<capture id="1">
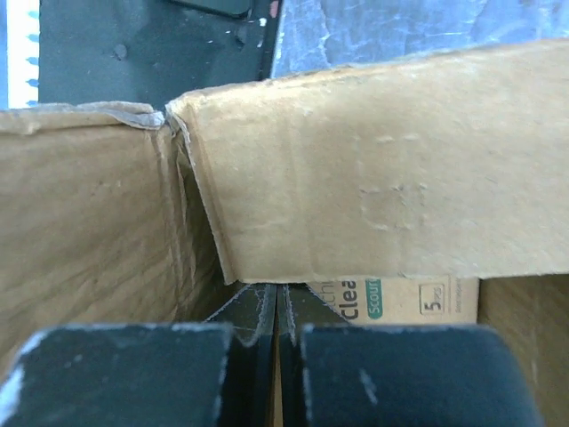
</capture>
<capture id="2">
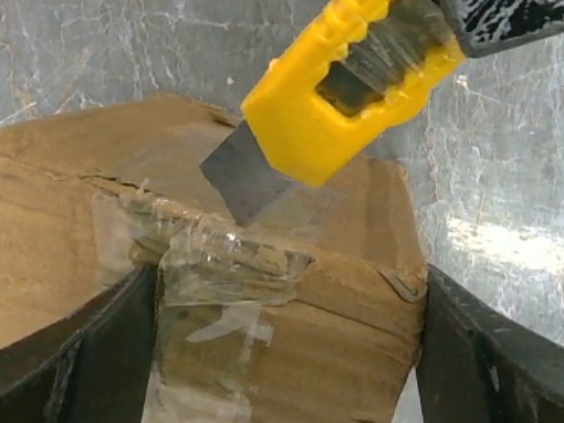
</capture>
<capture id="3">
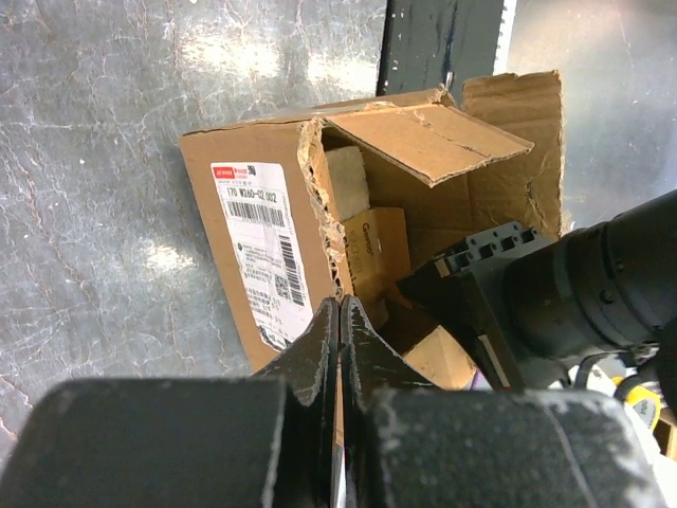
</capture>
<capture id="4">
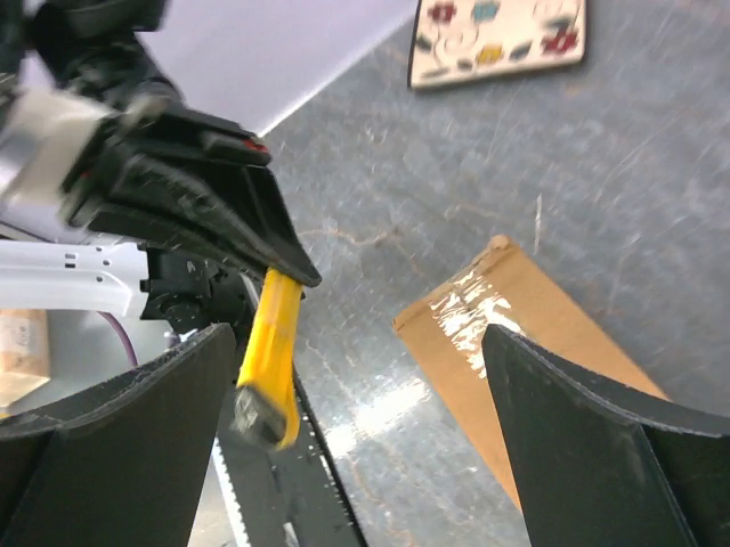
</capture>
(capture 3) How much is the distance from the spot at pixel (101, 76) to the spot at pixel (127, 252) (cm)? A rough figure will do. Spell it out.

Twelve centimetres.

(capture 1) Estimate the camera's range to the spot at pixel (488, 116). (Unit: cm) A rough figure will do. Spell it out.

Seven centimetres.

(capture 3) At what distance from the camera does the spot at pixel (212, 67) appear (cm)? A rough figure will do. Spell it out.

Thirty centimetres.

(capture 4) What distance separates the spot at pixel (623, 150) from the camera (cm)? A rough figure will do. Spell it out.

Forty-five centimetres.

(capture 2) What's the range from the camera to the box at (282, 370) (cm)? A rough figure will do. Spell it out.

Fourteen centimetres.

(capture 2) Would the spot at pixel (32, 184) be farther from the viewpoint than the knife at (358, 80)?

Yes.

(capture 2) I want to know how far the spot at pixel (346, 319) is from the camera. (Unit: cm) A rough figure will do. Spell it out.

Thirteen centimetres.

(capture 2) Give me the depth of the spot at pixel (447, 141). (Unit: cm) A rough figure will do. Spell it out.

Twenty-five centimetres.

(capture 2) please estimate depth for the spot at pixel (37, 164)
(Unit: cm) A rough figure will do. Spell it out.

Thirteen centimetres.

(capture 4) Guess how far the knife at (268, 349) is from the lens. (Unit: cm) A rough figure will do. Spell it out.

Twenty-one centimetres.

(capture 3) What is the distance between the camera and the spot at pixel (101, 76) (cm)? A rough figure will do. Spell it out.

Twenty-seven centimetres.

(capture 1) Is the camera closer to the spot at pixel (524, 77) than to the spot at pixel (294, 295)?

Yes.

